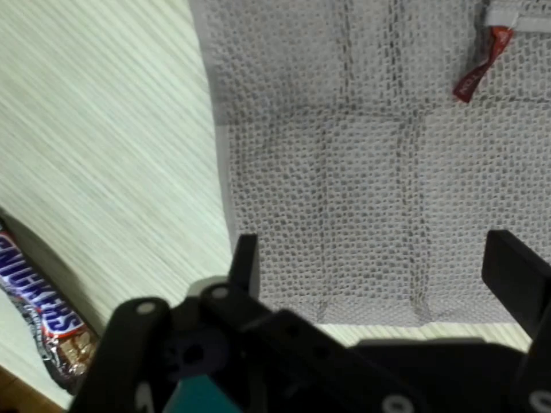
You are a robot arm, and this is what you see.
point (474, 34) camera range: 21 centimeters
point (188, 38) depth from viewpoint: 22 centimeters
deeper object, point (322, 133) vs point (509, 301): point (322, 133)
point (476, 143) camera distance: 23 centimeters
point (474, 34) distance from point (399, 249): 13 centimeters
